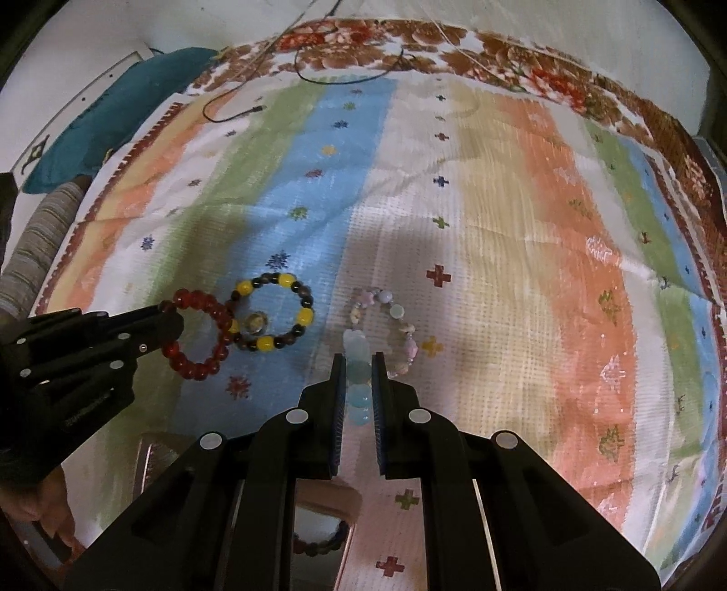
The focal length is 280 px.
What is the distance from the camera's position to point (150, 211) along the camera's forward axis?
0.970ft

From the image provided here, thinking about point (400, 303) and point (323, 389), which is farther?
point (400, 303)

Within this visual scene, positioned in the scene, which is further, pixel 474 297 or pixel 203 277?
pixel 203 277

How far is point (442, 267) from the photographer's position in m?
0.223

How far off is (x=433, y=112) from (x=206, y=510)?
46.2 cm

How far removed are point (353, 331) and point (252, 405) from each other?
0.317ft

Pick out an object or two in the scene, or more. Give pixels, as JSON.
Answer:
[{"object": "small ring", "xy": [255, 324]}, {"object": "pastel bead bracelet", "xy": [390, 331]}, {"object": "pale blue bead bracelet", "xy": [358, 387]}, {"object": "teal cushion", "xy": [113, 118]}]

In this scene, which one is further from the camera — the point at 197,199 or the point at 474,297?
the point at 197,199

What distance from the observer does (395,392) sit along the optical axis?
94 millimetres

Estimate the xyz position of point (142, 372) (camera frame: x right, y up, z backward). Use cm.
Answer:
(-20.8, -7.1, -19.6)

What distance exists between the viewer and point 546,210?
0.812 feet

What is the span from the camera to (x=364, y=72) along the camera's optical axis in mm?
429

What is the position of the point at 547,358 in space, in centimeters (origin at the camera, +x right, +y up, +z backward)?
(14.9, -4.9, -18.6)

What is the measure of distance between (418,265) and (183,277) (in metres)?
0.227

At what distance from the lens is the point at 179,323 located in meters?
0.144

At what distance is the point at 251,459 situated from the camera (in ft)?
0.192

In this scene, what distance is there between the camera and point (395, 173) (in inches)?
11.02

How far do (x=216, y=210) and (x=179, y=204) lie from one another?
0.077 m
